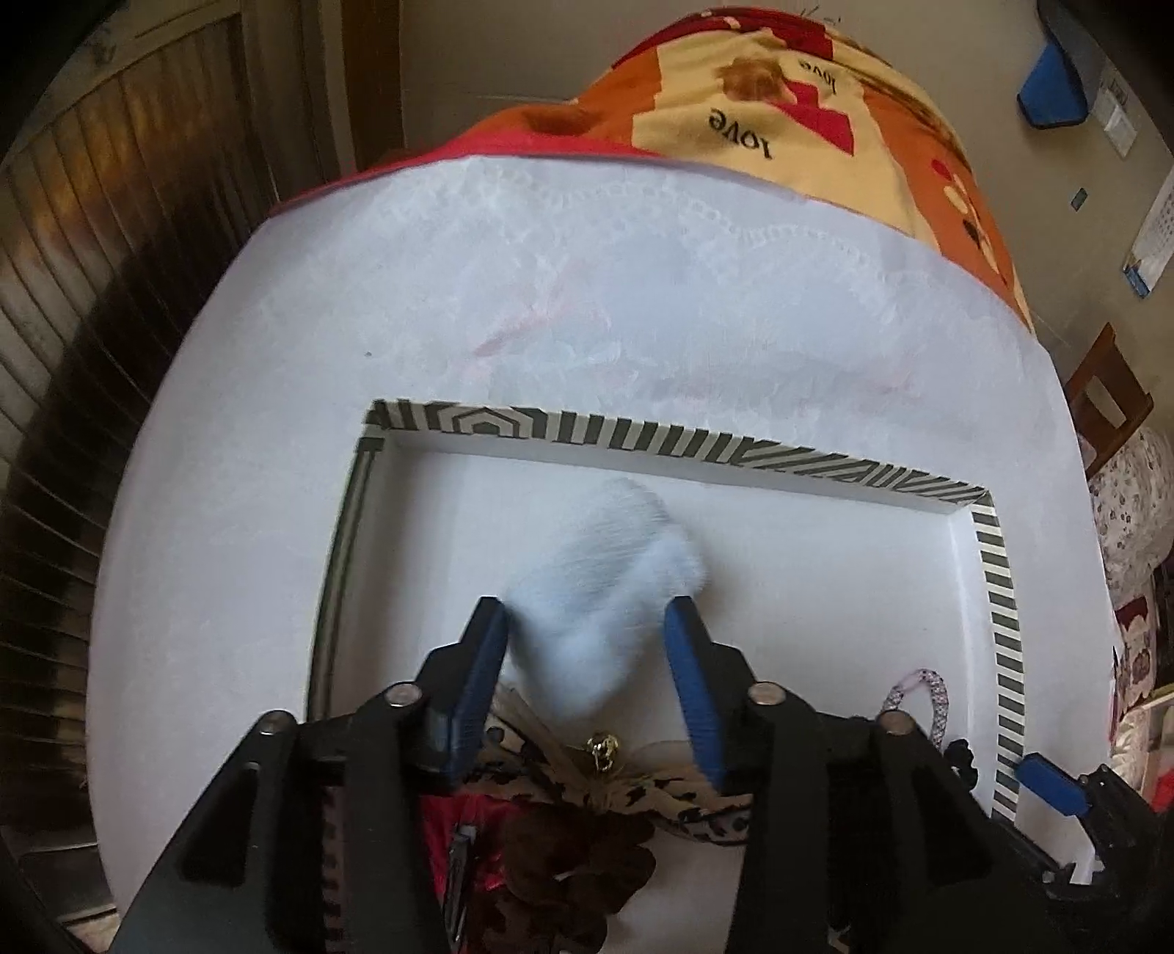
Q: how long is the thing, the fluffy white scrunchie at <610, 573>
(in inches)
It may not be in the frame, in which case answer "not visible".
A: Approximately 2.9 in.
